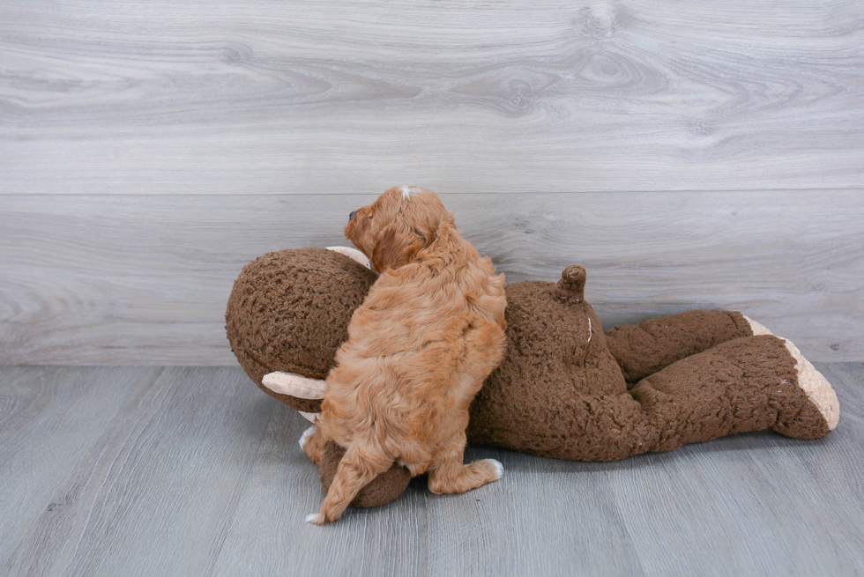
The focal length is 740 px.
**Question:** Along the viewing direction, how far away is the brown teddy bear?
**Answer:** approx. 65.6 cm

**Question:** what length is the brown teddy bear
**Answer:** approx. 55.0 cm

